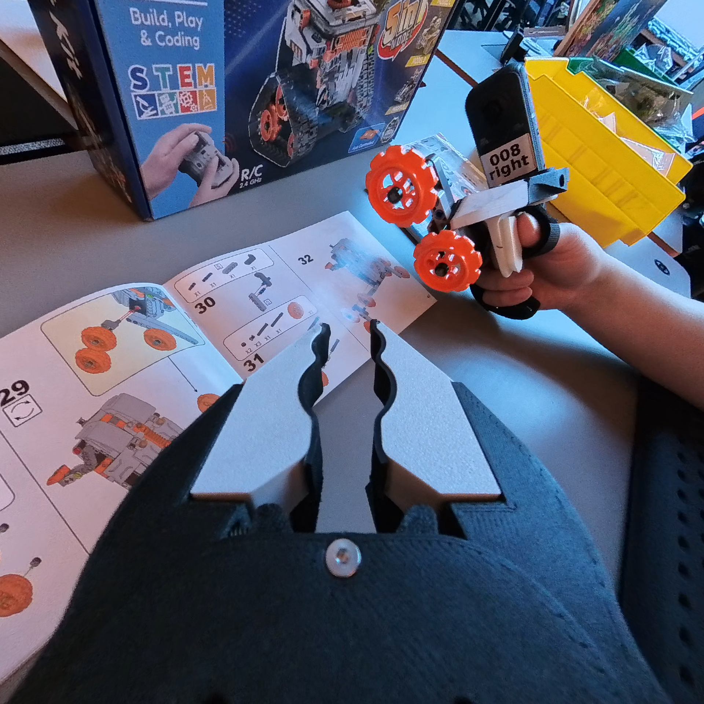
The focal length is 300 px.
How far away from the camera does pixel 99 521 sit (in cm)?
13.1

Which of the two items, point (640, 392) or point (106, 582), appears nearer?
point (106, 582)

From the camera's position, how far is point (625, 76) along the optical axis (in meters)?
0.554

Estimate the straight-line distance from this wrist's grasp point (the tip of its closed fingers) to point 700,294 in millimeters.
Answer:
1181

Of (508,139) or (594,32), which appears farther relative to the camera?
(594,32)

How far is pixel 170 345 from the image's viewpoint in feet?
0.539

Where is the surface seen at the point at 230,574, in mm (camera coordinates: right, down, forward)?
(-20, 36, 48)

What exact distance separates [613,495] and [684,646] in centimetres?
9.1

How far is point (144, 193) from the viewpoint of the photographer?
19.1cm

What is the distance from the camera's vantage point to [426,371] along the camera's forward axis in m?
0.100

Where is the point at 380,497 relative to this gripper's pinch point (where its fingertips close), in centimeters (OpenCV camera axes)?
(1.8, 10.3, 2.8)

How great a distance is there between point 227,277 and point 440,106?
1.688ft

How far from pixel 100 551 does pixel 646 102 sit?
0.921 m

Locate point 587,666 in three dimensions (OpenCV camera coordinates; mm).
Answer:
(31, 42, 39)

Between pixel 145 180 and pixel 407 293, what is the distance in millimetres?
206

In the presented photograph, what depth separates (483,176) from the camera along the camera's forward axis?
1.415 ft

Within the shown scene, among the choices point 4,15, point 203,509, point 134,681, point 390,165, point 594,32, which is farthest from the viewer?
point 594,32

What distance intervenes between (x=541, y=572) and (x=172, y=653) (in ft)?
0.193

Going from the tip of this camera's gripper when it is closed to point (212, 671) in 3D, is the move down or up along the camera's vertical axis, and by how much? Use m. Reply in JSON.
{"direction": "down", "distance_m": 0.057}

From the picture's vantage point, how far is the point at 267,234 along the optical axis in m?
0.242

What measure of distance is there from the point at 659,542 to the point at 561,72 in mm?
711

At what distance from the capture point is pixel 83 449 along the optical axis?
13.7 centimetres

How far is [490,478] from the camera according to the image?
0.067 meters

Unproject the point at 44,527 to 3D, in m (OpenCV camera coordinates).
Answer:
(-0.130, 0.074, 0.125)

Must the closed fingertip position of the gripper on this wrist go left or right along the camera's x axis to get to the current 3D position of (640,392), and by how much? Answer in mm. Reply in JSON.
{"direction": "right", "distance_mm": 319}

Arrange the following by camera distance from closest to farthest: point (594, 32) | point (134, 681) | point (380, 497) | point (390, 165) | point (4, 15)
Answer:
point (134, 681), point (390, 165), point (380, 497), point (4, 15), point (594, 32)

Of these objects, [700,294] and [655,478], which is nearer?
[655,478]
